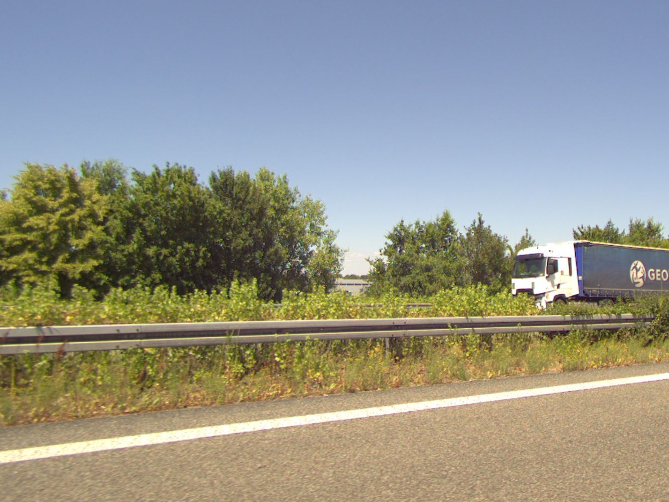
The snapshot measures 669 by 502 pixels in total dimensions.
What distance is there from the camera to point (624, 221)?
52.2 metres

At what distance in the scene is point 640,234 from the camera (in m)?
50.5

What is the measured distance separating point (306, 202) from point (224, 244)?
8653 millimetres

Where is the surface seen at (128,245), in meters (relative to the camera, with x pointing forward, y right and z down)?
(27.97, -10.25, -0.22)

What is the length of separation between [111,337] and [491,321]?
6.26 m

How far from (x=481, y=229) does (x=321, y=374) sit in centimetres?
3478

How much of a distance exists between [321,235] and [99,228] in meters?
13.2

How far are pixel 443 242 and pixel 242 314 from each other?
33907 millimetres

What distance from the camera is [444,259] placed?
121 ft

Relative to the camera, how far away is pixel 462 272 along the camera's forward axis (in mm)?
39429

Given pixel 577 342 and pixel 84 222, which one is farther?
pixel 84 222

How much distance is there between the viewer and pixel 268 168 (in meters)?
36.6

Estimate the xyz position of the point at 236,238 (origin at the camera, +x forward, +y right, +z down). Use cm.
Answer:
(3042, -542, -66)

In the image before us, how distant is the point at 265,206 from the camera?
3423 cm

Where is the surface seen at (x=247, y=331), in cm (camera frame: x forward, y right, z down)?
(763, -121, 111)

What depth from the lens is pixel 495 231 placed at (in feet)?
134

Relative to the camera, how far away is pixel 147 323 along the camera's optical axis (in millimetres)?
7079

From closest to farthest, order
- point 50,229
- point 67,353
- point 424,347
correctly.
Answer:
point 67,353
point 424,347
point 50,229

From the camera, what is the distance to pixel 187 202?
29.3 metres

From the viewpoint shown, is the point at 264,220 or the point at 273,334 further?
the point at 264,220

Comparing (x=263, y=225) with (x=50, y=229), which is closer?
(x=50, y=229)

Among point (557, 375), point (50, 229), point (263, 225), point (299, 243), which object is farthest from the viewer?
point (299, 243)

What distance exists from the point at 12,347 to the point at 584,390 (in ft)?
22.6
